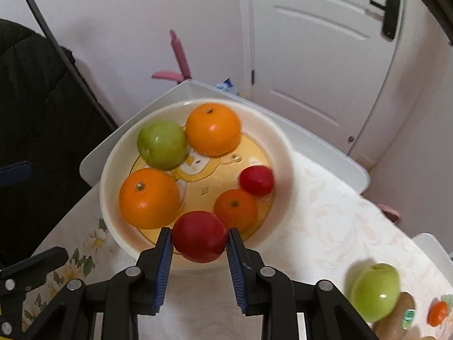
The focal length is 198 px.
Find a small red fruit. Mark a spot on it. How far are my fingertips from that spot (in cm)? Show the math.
Where the fingertips would meet: at (199, 238), depth: about 12.9 cm
Small red fruit: at (199, 237), depth: about 10.8 cm
Forward = object depth - fingertip depth = 10.8 - 12.9 = -2.1 cm
Right of the fingertips: about 0.0 cm
Down from the fingertips: about -0.7 cm
Straight-line distance = sqrt(forward^2 + right^2 + down^2) = sqrt((-2.1)^2 + 0.0^2 + (-0.7)^2) = 2.2 cm
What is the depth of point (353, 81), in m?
0.64
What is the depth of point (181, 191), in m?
0.20
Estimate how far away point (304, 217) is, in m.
0.17
